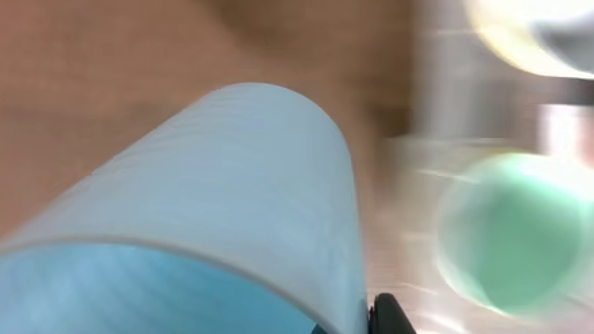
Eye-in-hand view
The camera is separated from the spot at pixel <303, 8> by 27 cm.
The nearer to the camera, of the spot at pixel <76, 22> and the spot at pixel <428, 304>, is the spot at pixel <76, 22>.
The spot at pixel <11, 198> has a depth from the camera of 29 cm.
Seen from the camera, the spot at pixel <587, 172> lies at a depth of 28 cm.
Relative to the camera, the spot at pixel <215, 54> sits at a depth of 28 cm.
